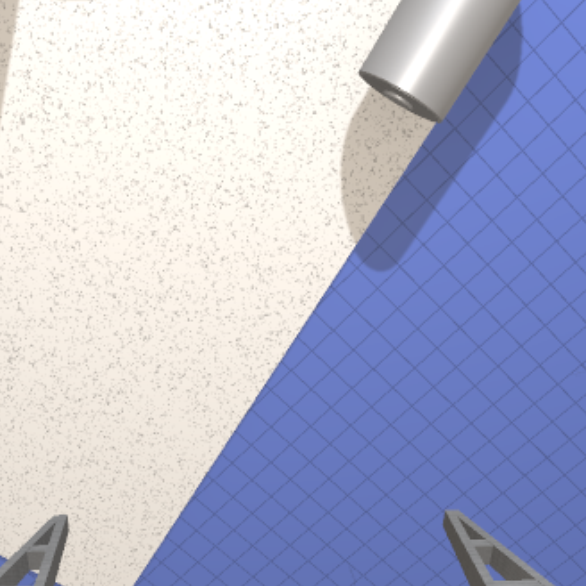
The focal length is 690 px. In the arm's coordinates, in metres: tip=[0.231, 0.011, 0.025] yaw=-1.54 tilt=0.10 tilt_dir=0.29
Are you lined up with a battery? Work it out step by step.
Battery: at (451, 18)
Going straight down, the gripper lands at: (245, 367)
Error right in the image ≈ 0.061 m
Error up in the image ≈ 0.124 m
Image right, in the arm's axes = (cos(yaw), sin(yaw)) = (cos(-1.54), sin(-1.54)) = (0.031, -1.000)
Image up, in the arm's axes = (-sin(yaw), cos(yaw)) = (1.000, 0.031)
Move = error right × image right + error up × image up = 0.061 × (0.031, -1.000) + 0.124 × (1.000, 0.031) = (0.126, -0.057) m
New position = tip + move = (0.231, 0.011) + (0.126, -0.057) = (0.357, -0.046) m
Length of the move = √(0.126² + (-0.057)²) = 0.138 m
Lined up (within 0.02 m)? 0.138 ≥ 0.02, so no
